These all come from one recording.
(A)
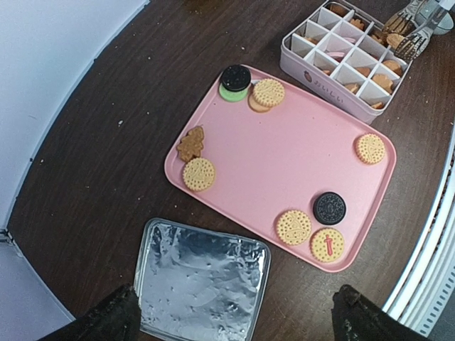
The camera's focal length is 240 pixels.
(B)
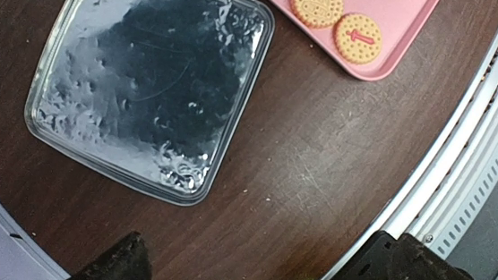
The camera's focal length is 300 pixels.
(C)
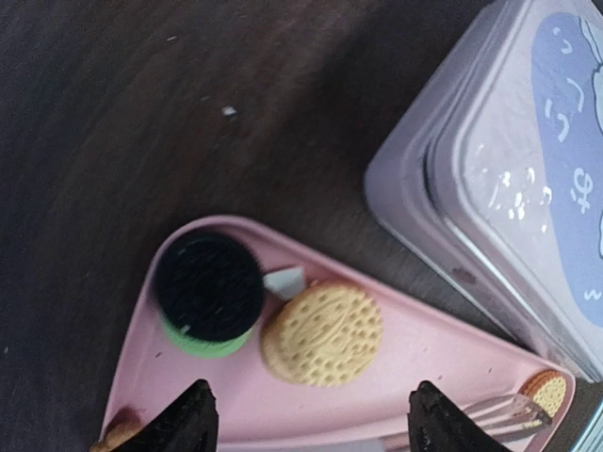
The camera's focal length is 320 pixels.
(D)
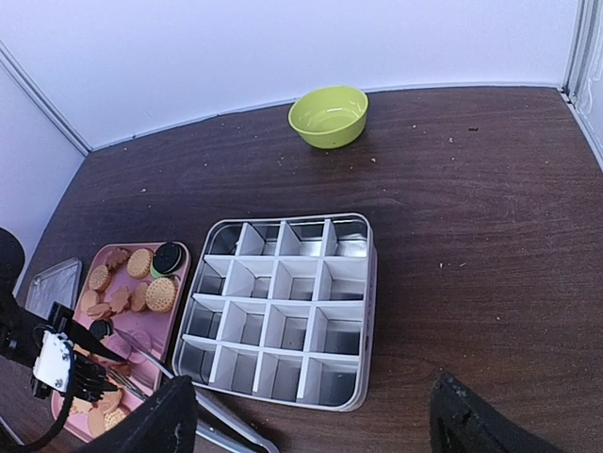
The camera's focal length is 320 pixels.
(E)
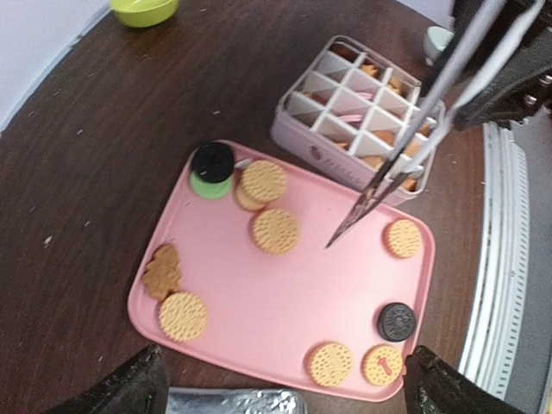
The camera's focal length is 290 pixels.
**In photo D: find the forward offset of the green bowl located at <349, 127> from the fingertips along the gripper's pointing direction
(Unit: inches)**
13.6

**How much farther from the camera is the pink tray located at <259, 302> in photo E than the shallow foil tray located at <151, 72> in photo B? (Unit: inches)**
1.5

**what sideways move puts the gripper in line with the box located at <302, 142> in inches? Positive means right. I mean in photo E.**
0.6

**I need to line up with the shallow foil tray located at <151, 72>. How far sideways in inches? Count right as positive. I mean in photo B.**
-3.9

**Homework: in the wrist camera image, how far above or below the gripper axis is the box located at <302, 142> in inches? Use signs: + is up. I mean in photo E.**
1.2

